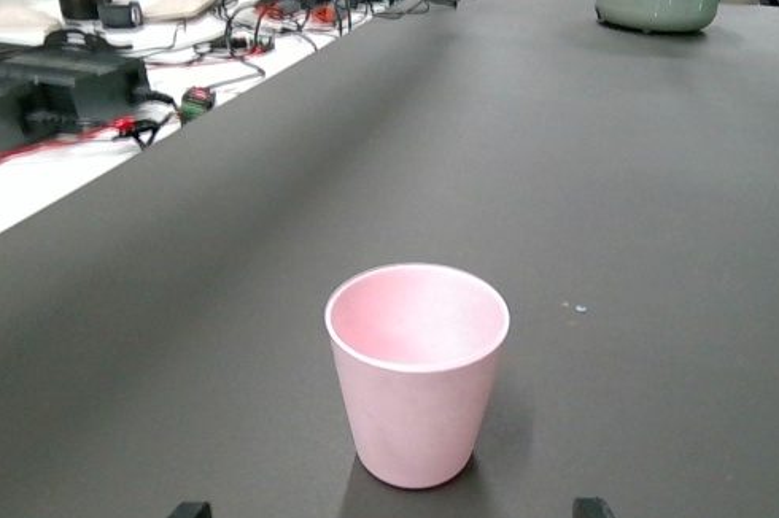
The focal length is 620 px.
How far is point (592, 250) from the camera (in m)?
0.48
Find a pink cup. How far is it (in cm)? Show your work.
Pixel: (418, 331)
Endpoints: (417, 264), (417, 487)
Size in the image = 487 - 264 = 223 px
Physical size: about 10.1 cm
Depth = focal length * physical size / size in the image = 620 * 10.1 / 223 = 28.1 cm
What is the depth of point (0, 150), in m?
0.59
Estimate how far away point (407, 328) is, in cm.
29.6
